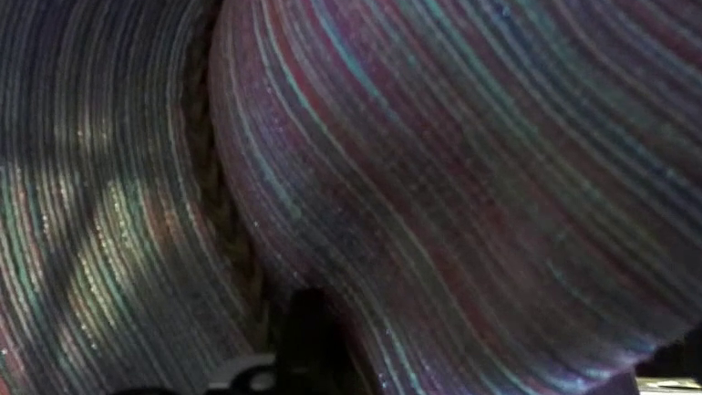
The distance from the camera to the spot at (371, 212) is 144 millimetres.
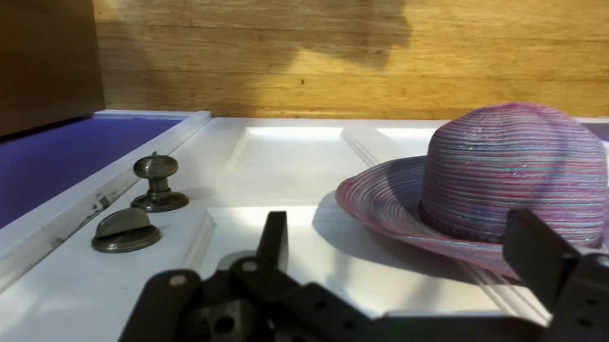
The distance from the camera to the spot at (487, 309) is 322 millimetres.
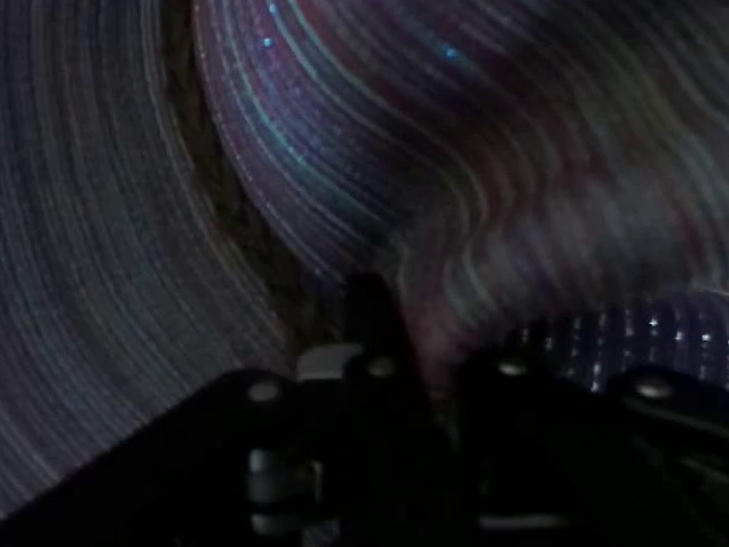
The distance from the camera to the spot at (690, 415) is 121 millimetres.
